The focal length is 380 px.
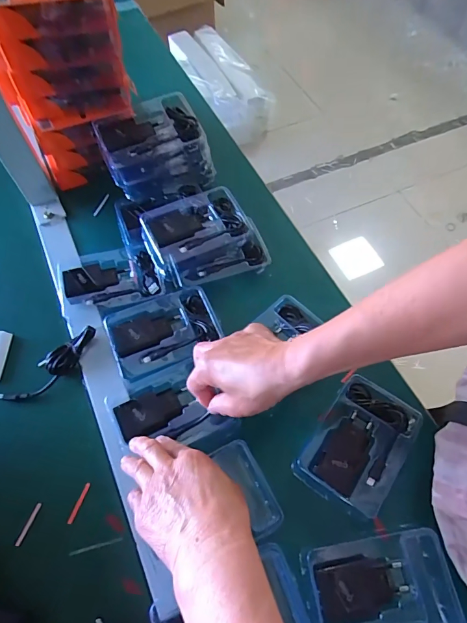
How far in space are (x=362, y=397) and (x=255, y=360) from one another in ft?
0.547

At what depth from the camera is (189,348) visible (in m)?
0.433

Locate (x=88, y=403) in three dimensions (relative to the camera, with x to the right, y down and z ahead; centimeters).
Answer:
(-16.3, 10.5, 43.4)

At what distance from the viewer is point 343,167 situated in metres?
1.708

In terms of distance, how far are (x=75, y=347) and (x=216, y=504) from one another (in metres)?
0.266

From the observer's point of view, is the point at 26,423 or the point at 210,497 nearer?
the point at 210,497

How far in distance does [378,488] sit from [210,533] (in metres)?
0.196

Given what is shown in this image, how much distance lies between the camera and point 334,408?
41.2 cm

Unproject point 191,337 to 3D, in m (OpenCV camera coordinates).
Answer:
(-0.048, 0.032, 0.446)

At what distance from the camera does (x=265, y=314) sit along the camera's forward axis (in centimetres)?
46.3

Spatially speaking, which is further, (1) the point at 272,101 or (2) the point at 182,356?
(1) the point at 272,101

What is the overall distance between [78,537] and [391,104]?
7.472ft

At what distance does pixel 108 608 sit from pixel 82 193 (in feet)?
1.722

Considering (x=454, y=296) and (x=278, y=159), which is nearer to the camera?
(x=454, y=296)

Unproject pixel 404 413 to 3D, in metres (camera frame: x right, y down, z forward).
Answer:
(0.183, 0.110, 0.397)

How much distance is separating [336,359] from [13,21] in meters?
0.472

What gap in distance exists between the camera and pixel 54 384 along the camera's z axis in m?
0.444

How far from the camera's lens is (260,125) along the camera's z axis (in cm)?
170.3

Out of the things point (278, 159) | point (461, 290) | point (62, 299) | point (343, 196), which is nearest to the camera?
point (461, 290)

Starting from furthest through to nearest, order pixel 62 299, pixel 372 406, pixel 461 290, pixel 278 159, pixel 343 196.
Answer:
pixel 278 159 > pixel 343 196 > pixel 62 299 > pixel 372 406 > pixel 461 290

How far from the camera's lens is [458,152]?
1.745m

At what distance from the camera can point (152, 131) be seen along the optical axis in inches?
19.60

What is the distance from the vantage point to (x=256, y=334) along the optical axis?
35.7 cm
